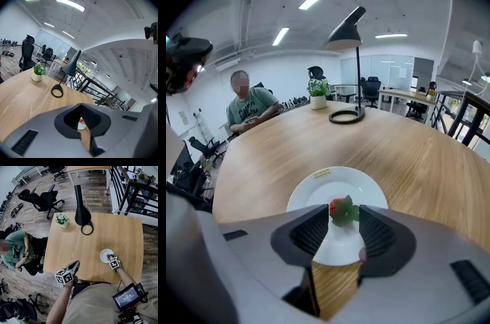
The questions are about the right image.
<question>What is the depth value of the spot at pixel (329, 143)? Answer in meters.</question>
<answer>Maybe 0.265 m.</answer>
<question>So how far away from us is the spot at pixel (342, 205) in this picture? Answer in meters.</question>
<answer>That's 0.114 m.</answer>
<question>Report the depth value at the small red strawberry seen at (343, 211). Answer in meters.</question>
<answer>Roughly 0.112 m.</answer>
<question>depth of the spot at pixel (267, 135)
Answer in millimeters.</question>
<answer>Looks like 385 mm.</answer>
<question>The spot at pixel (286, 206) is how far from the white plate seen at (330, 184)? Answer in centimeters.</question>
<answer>About 8.4 cm, straight-line.</answer>
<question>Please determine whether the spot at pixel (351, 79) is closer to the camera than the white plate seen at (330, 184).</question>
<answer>No.</answer>
